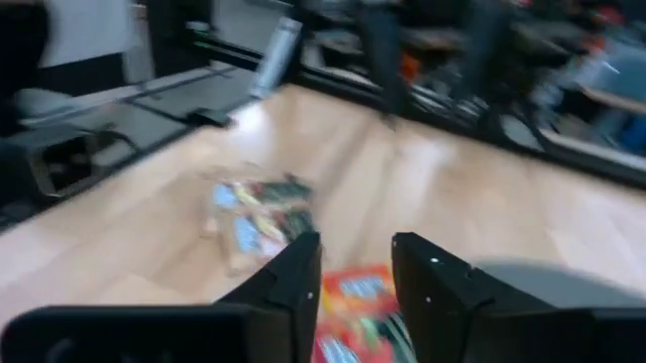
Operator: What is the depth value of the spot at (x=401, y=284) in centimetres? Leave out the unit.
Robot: 9.4
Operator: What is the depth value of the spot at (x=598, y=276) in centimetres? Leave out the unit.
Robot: 30.8
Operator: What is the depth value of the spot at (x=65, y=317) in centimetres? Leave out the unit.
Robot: 3.5
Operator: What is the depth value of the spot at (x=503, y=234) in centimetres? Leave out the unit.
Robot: 33.9
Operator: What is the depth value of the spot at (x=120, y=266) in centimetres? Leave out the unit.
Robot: 21.9
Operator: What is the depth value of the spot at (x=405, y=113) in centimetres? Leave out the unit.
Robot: 56.9
